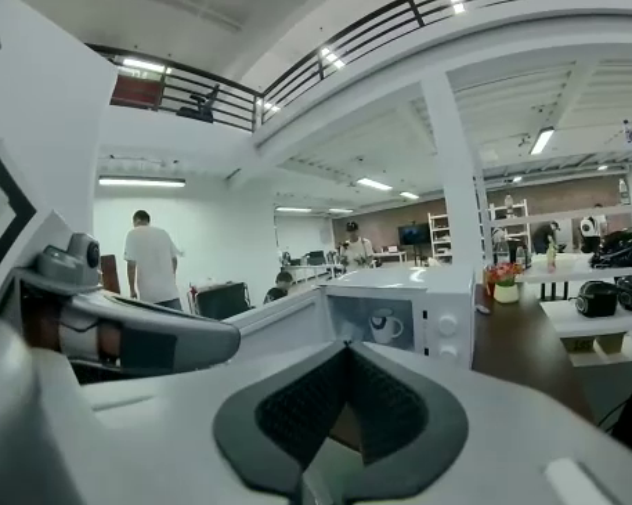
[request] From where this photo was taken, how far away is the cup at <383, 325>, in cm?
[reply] 56.3 cm
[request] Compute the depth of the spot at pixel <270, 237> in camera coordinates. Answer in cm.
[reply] 444.9 cm
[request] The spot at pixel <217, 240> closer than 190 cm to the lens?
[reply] No
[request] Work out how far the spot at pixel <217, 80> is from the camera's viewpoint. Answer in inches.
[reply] 98.7 in
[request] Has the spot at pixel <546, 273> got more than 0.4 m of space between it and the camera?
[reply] Yes
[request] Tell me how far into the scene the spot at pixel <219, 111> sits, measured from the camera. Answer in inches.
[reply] 103.8 in
